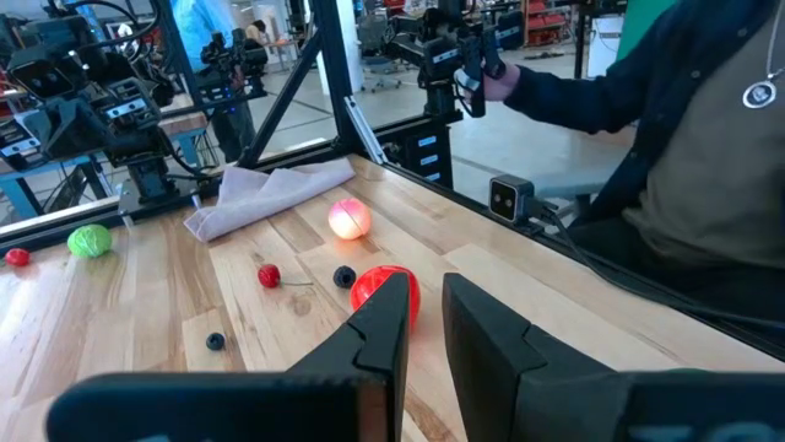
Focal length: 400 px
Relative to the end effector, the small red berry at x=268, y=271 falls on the left.
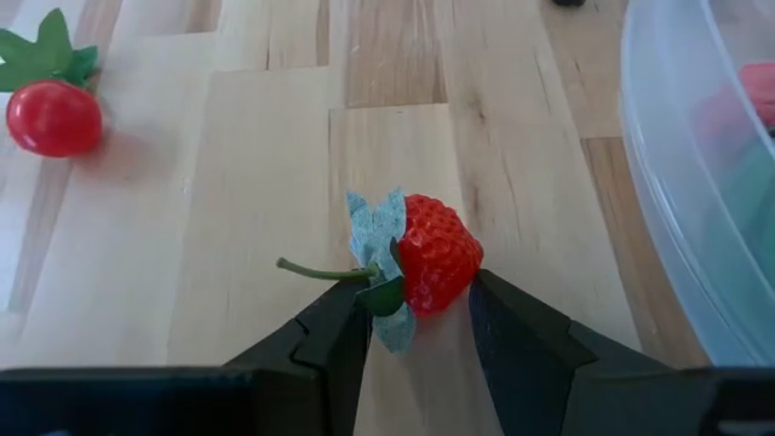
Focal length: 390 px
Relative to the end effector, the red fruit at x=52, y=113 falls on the left.
